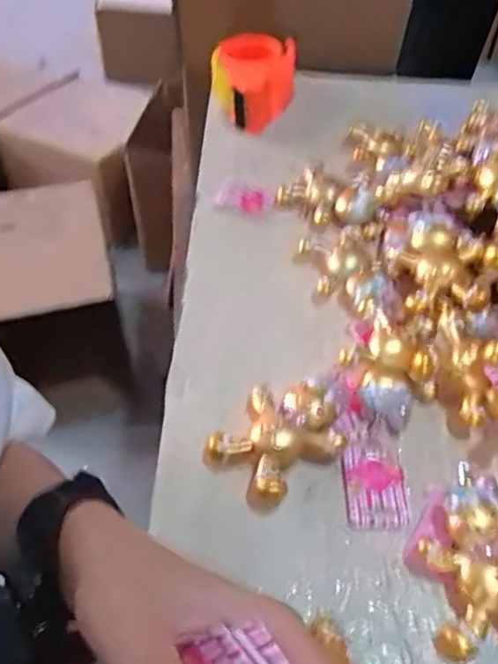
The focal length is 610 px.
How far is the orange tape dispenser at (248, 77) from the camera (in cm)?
75.9
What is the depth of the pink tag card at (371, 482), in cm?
45.2
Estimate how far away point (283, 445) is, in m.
0.445
